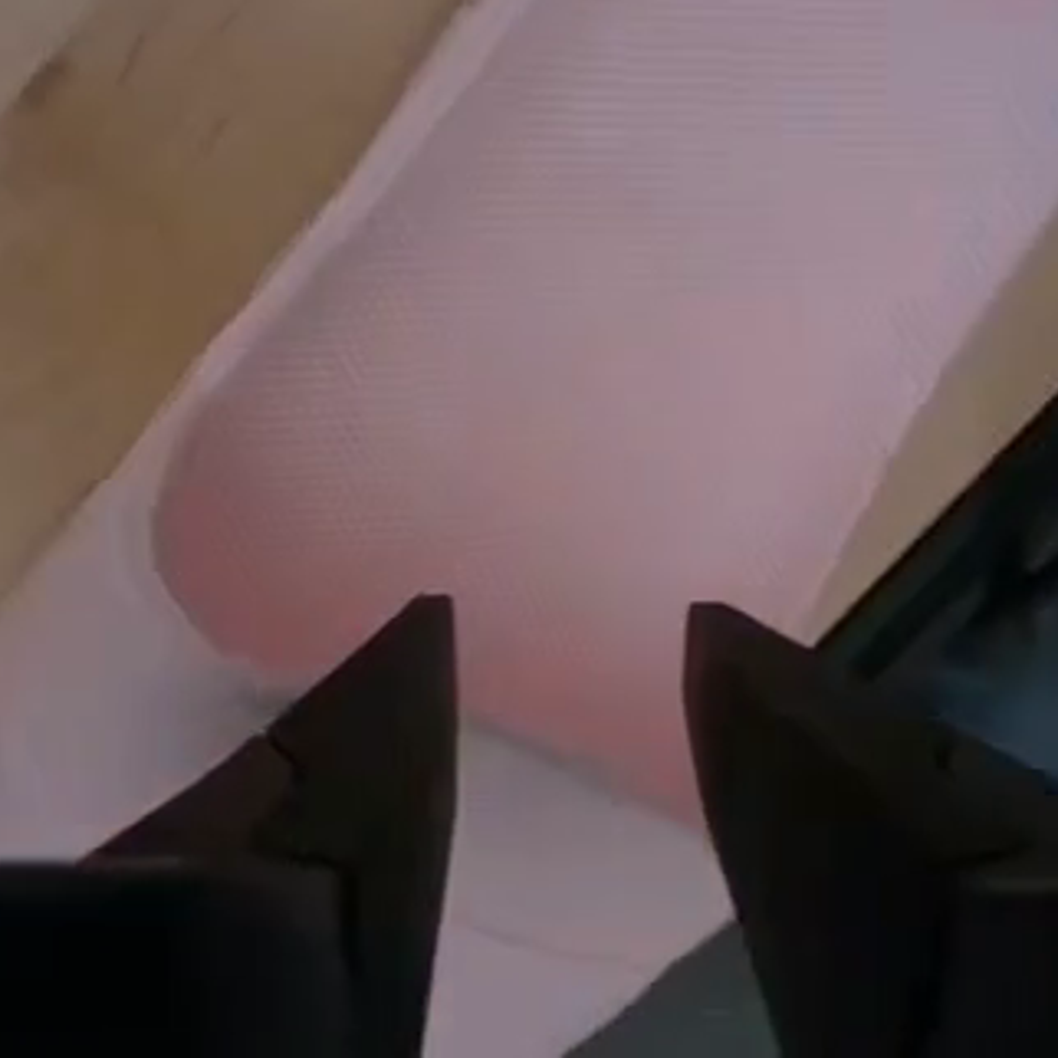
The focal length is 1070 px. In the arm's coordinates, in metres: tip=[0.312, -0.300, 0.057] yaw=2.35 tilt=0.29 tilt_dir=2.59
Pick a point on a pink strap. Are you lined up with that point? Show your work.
Pink strap: pixel (734, 303)
Where the gripper would land: (441, 507)
Gap right in the picture: about 0.046 m
Gap up in the picture: about 0.029 m
Picture right, in the arm's axes = (cos(yaw), sin(yaw)) = (cos(2.35), sin(2.35)) = (-0.703, 0.711)
Picture up, in the arm's axes = (-sin(yaw), cos(yaw)) = (-0.711, -0.703)
Move = gap right * picture right + gap up * picture up = 0.046 * (-0.703, 0.711) + 0.029 * (-0.711, -0.703) = (-0.053, 0.012) m
Target = tip + move = (0.312, -0.300) + (-0.053, 0.012) = (0.259, -0.288) m
Length of the move = sqrt((-0.053)^2 + 0.012^2) = 0.054 m
Lined up (within 0.02 m)? 0.054 >= 0.02, so no
